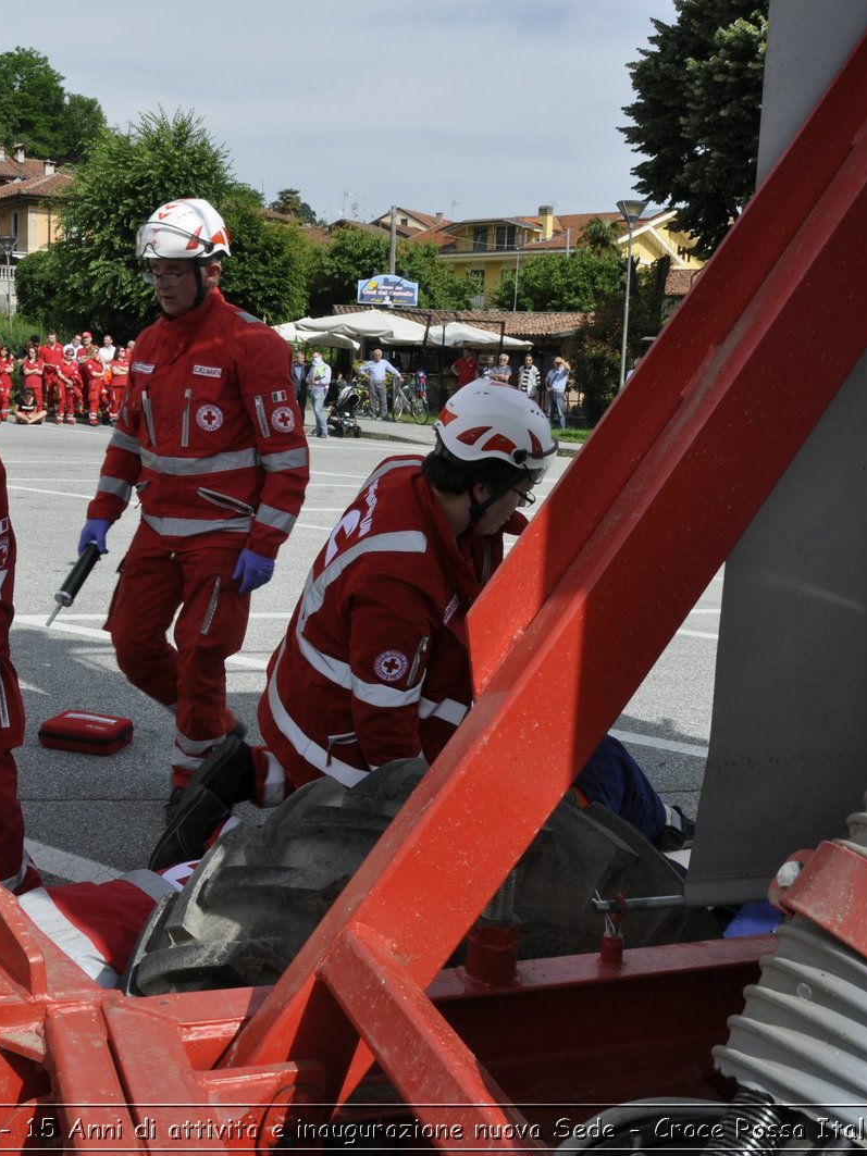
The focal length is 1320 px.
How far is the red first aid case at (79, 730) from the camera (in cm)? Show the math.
Edge pixels: (40, 725), (132, 739)
Physical size ≈ 38.5 cm
Size in pixels = √((132 − 40)² + (739 − 725)²) = 93 px
Depth = focal length × physical size / size in pixels = 1320 × 38.5 / 93 = 546.5 cm
